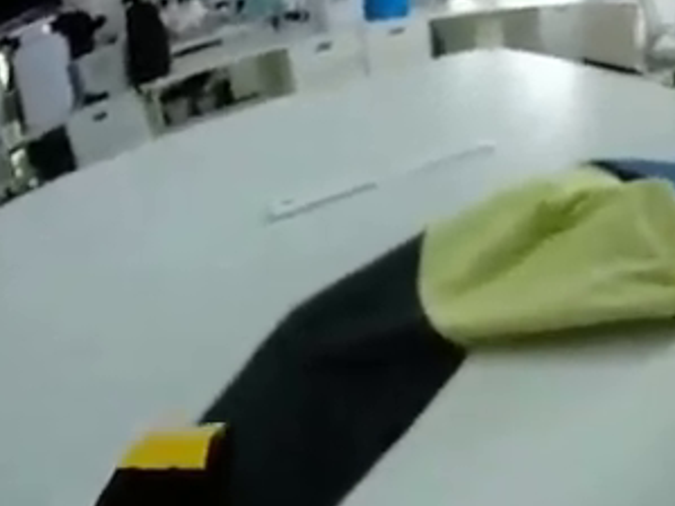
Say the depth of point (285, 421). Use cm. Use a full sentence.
The range from the camera to point (285, 421) is 28.5 cm.
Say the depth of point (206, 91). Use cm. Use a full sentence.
The range from the camera to point (206, 91) is 453.2 cm.
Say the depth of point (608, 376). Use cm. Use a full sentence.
The range from the camera to point (608, 376) is 24.9 cm.
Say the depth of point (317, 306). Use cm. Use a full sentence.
The range from the camera to point (317, 306) is 37.0 cm.
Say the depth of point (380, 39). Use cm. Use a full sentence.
The range from the camera to point (380, 39) is 230.8 cm.
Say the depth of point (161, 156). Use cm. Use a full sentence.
The range from the camera to point (161, 156) is 85.5 cm.
